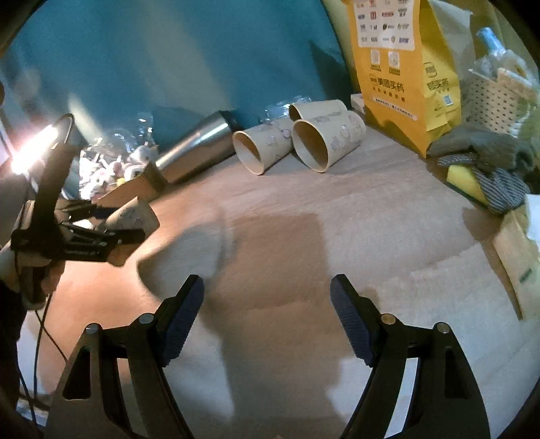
I need to know which of the yellow bag seen at (405, 68) and the surface at (226, 187) is farther from the camera. Answer: surface at (226, 187)
Who's closer to the camera, the surface at (430, 236) or the surface at (138, 232)? Answer: surface at (430, 236)
What's the z-distance of the surface at (349, 170) from the camera? In centimeters, please. A rough figure will do. Number only. Answer: 24
What's the depth to the surface at (252, 58)? In centimeters, please. A rough figure will do. Number only. Answer: 30
Tell me the distance from the viewpoint to the surface at (352, 188). In centimeters, please. A rough figure will do. Number only. Answer: 22
Has the surface at (317, 350) got more than 6 cm of space between it and the camera? Return a boolean. Answer: True
